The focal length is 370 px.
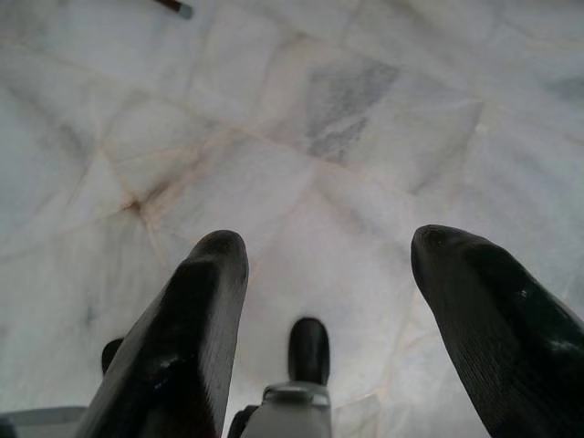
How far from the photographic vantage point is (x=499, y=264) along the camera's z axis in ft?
0.229

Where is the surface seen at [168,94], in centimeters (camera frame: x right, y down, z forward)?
(-27.7, -26.1, 81.7)

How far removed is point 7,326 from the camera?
677mm

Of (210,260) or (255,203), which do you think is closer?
(210,260)

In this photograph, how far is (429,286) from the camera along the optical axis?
3.65 inches

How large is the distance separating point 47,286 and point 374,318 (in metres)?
0.622

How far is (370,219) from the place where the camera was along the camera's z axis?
71.3cm

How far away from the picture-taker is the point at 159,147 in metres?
0.769

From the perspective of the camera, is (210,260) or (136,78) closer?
(210,260)

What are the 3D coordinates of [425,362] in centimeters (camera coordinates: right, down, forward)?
(24.0, 27.3, 65.4)

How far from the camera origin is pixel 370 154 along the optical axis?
746mm

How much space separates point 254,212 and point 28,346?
48.3 centimetres

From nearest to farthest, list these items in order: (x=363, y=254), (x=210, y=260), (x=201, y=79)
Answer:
(x=210, y=260) → (x=363, y=254) → (x=201, y=79)

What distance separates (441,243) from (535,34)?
1.034 m

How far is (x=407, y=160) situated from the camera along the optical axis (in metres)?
0.743

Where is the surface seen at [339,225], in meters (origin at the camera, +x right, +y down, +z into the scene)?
(0.093, 0.028, 0.712)

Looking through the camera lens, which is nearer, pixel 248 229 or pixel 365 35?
pixel 248 229

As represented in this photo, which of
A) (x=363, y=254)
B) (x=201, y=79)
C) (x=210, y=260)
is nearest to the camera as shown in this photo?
(x=210, y=260)

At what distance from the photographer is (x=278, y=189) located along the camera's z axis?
731mm

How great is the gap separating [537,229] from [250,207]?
56.4cm

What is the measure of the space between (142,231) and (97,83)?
389 mm

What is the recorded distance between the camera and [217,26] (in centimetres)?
85.9

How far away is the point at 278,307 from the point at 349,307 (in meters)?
0.132
